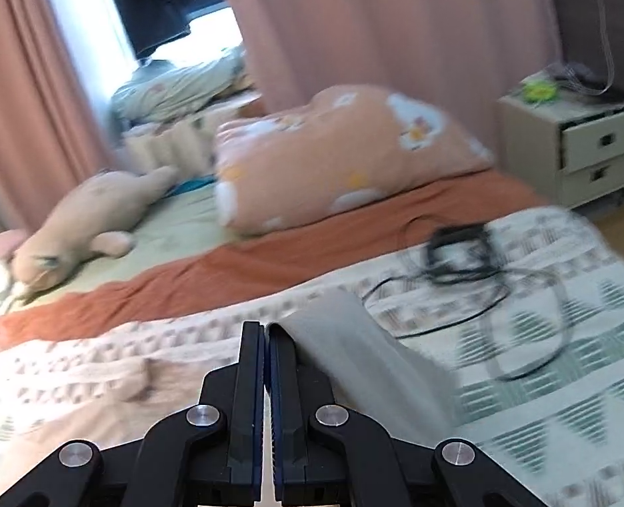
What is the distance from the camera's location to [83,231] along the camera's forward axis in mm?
1077

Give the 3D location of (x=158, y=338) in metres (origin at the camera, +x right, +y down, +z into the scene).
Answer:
(-0.260, 0.148, 0.692)

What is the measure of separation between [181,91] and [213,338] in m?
1.20

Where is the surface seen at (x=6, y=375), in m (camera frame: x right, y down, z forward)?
(-0.604, 0.257, 0.676)

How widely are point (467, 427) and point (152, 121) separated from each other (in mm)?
1540

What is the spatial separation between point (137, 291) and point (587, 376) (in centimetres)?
82.2

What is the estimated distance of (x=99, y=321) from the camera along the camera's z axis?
785 millimetres

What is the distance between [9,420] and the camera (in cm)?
56.2

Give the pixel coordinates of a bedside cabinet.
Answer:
[578,140]

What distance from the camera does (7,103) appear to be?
4.104ft

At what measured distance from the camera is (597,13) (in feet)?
3.84

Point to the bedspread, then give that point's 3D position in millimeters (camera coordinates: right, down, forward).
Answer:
(605, 380), at (337, 146, 389)

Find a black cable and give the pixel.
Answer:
[485, 273]

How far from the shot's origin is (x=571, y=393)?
39.5 centimetres

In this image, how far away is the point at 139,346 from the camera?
26.95 inches

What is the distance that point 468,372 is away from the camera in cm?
46.9

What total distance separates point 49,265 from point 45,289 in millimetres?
67
